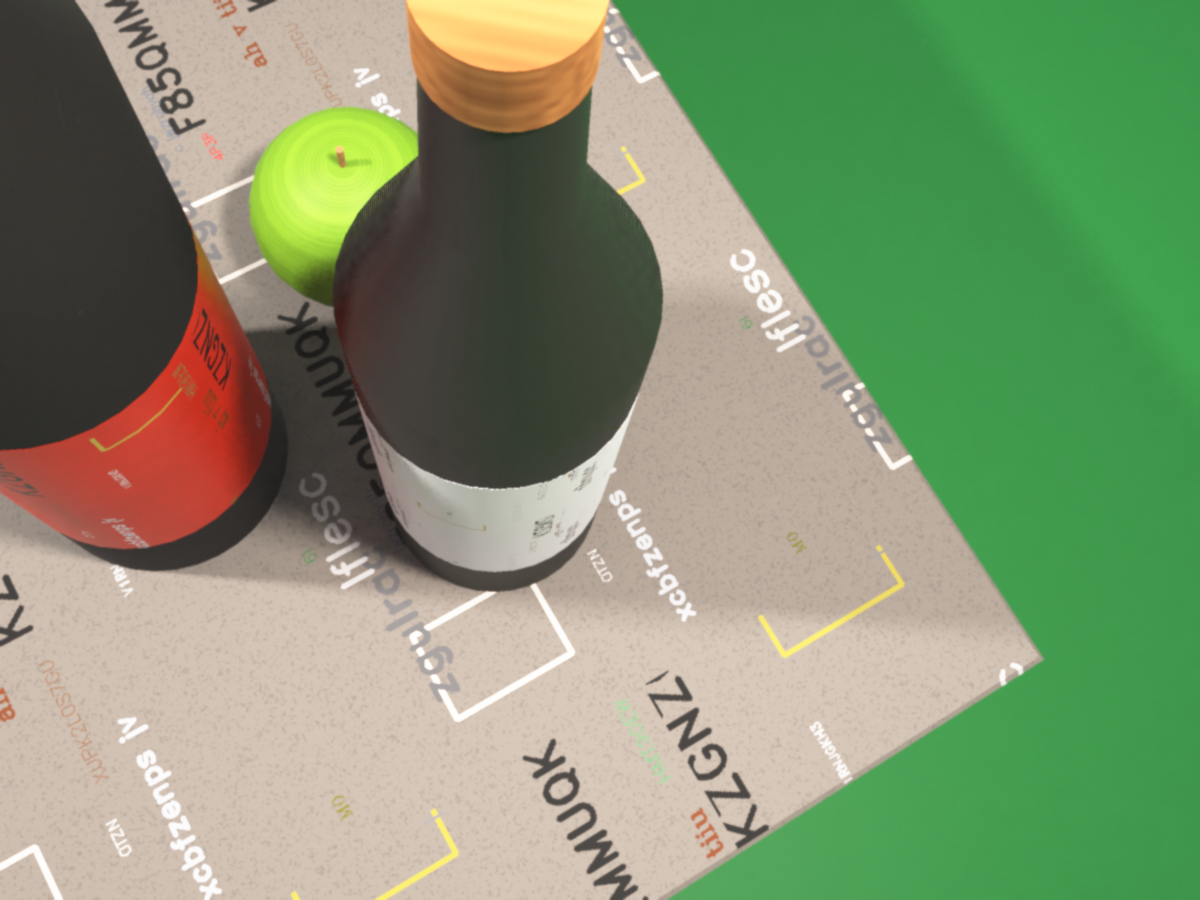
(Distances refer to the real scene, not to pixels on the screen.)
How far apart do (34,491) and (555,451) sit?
15.0 cm

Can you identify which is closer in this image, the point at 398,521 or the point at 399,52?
the point at 398,521

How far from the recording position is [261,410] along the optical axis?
419 millimetres

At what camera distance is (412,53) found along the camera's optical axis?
0.652 feet

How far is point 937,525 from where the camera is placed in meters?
0.488

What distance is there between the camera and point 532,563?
427mm

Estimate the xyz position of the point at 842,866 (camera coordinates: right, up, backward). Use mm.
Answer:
(213, -366, -1141)

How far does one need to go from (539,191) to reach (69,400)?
135mm

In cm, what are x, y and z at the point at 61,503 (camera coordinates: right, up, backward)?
(-15.0, -1.5, -36.1)

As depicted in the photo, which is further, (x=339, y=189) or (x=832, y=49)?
(x=832, y=49)

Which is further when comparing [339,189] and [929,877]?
[929,877]

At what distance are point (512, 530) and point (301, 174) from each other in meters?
0.152

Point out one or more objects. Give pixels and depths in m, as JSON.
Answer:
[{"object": "bottle", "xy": [498, 297], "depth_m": 0.253}]

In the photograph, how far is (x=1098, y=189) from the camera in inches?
53.18

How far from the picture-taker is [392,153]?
44.2 cm

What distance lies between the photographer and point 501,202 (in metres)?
0.224

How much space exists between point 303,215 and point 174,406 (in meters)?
0.119

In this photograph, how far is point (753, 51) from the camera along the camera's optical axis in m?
1.362
